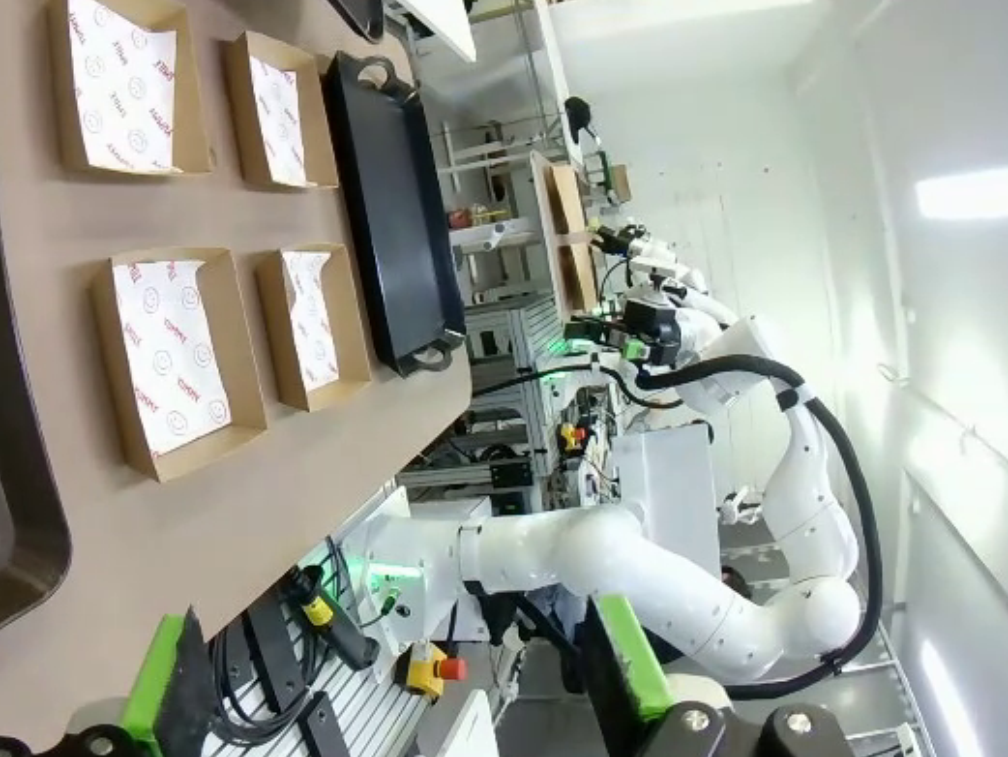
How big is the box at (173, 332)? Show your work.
True size ~ 15.5 cm
Opposite edges: (156, 250), (202, 466)
Apparent size = sqrt((202 - 156)**2 + (466 - 250)**2) = 221 px
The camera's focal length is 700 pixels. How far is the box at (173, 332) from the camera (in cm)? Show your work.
Depth = focal length * true size / apparent size = 700 * 15.5 / 221 = 49.1 cm
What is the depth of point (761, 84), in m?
3.979
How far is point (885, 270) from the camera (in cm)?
322.6
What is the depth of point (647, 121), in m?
4.335
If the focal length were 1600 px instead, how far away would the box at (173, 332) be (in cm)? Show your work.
Depth = focal length * true size / apparent size = 1600 * 15.5 / 221 = 112.2 cm
